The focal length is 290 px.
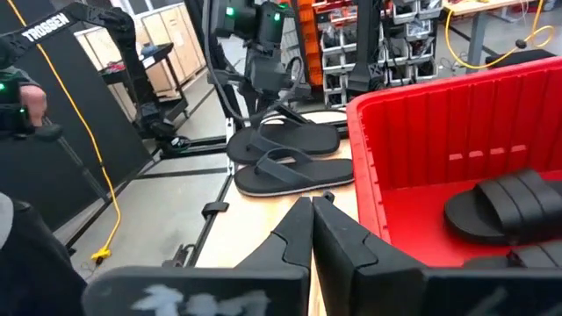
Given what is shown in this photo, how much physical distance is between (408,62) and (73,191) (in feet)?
9.145

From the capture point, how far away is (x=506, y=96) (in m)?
0.433

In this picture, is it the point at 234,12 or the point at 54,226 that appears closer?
the point at 234,12

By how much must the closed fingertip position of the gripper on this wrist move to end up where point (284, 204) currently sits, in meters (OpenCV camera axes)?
(-0.005, 0.076, 0.495)

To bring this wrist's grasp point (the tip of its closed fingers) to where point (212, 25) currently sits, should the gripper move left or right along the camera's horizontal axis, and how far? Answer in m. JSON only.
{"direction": "left", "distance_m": 0.116}

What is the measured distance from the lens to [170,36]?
3.852 m

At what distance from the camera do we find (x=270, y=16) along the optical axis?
45.6 centimetres

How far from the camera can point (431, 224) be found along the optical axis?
476mm

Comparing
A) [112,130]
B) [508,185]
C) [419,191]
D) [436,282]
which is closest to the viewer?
[436,282]

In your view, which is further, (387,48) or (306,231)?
(387,48)

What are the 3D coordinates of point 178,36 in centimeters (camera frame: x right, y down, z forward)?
(-145.7, -173.3, 397.2)

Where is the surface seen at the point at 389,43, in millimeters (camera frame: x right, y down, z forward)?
(829, -898, 2185)

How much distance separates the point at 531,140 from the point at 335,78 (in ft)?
6.716

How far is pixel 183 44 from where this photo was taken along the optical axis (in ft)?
13.293

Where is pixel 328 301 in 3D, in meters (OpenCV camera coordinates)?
(0.013, 0.040, 0.080)

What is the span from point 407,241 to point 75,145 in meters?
2.515

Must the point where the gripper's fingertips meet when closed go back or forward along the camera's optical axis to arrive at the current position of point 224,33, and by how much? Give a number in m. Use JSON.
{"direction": "forward", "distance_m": 0.321}

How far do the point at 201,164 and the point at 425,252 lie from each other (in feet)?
7.450

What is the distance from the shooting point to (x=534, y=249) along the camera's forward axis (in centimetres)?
34.2

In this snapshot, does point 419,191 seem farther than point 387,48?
No

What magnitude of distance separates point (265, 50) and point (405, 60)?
6.629 feet

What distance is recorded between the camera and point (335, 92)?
2386 mm

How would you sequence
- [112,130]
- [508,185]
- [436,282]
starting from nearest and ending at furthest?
[436,282] → [508,185] → [112,130]

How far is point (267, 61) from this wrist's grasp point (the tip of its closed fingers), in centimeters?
41.1

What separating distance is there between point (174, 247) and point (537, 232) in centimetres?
174.2

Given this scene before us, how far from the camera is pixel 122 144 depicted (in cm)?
252.2

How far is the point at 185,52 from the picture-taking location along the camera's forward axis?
4.101 m
